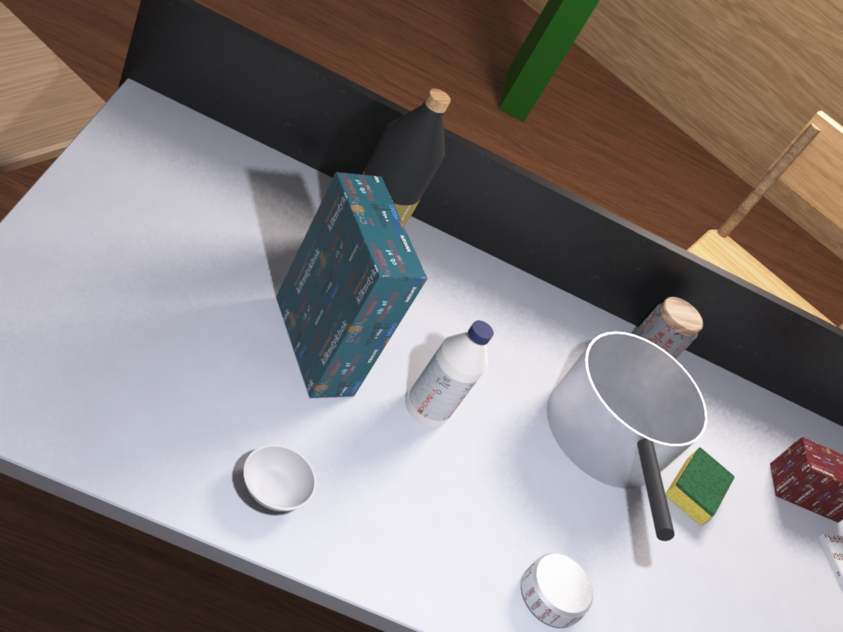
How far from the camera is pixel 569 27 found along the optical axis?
10.300 ft

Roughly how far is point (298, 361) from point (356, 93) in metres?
0.446

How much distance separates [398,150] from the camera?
127.2 centimetres

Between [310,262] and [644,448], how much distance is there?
1.649 ft

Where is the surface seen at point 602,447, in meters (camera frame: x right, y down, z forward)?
(0.249, 0.181, 1.323)

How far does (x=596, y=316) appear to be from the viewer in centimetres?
162.1

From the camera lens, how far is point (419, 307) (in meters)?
1.445

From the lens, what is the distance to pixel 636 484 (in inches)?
54.08

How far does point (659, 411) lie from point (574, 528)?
27.9 cm

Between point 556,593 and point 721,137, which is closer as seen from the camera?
point 556,593

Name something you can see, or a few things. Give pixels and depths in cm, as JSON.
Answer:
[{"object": "pot", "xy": [641, 404], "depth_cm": 149.0}, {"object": "can", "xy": [557, 590], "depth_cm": 115.7}]

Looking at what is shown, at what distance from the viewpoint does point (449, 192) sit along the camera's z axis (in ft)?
5.060

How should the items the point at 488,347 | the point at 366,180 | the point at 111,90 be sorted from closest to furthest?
the point at 366,180 → the point at 488,347 → the point at 111,90

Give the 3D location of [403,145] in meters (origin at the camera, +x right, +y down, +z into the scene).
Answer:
(-0.024, -0.225, 1.269)

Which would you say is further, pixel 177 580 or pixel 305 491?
pixel 177 580

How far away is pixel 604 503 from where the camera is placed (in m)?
1.338

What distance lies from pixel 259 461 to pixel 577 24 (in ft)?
7.868

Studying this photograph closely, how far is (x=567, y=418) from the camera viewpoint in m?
1.356
